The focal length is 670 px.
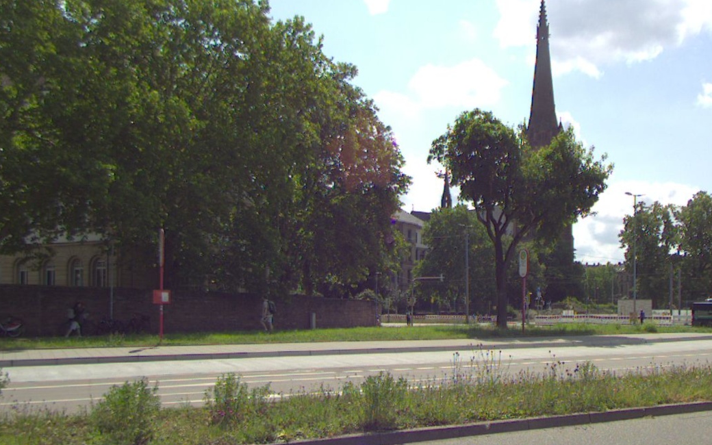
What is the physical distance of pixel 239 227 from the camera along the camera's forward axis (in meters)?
38.5

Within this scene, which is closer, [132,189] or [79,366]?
[79,366]

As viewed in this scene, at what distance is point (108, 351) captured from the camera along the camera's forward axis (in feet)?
59.6

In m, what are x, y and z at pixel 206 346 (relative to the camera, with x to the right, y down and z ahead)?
(-4.40, 3.50, 19.88)

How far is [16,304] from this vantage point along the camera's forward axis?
1201 inches

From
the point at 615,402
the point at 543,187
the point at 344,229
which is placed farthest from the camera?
the point at 344,229

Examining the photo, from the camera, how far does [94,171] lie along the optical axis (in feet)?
87.8

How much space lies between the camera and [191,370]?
15.3m

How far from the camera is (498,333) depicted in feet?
87.9

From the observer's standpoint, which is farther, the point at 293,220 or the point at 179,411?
the point at 293,220

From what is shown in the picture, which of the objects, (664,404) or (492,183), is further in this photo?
(492,183)

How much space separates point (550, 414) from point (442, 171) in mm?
27023

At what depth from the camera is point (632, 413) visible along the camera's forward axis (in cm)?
816

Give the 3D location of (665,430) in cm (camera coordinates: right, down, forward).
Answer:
(347, 222, 720)

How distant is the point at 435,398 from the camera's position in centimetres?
765

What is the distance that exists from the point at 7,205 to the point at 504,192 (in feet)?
78.9

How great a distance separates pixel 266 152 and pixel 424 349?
1862cm

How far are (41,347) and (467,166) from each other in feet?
72.8

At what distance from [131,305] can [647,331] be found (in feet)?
82.4

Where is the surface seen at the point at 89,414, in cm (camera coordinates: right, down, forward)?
(-277, 192, 699)

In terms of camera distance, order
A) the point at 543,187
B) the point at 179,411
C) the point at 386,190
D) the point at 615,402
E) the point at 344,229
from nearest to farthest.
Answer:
the point at 179,411 → the point at 615,402 → the point at 543,187 → the point at 344,229 → the point at 386,190

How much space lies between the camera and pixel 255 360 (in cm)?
1778

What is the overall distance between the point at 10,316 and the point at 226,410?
26.6m
